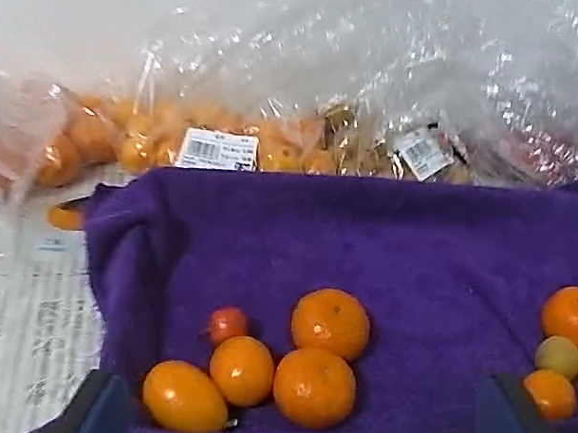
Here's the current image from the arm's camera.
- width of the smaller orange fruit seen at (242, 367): 3 cm.
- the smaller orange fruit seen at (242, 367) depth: 27 cm.
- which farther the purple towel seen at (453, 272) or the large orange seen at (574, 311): The purple towel.
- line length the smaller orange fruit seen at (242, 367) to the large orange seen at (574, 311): 20 cm.
